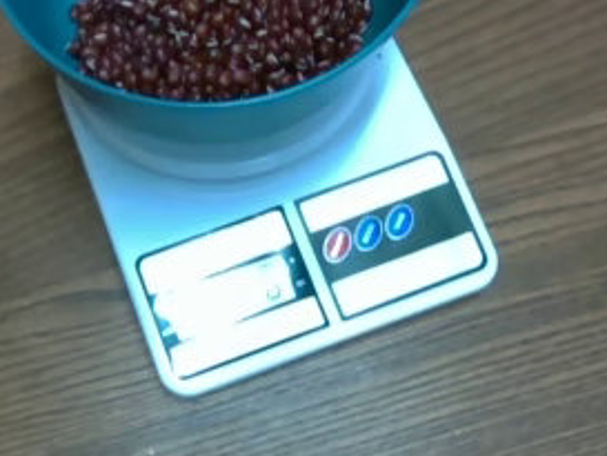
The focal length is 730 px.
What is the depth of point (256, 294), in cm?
30.6
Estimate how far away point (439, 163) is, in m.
0.31
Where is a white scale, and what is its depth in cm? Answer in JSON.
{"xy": [281, 256], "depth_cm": 30.8}
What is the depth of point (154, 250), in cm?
31.0
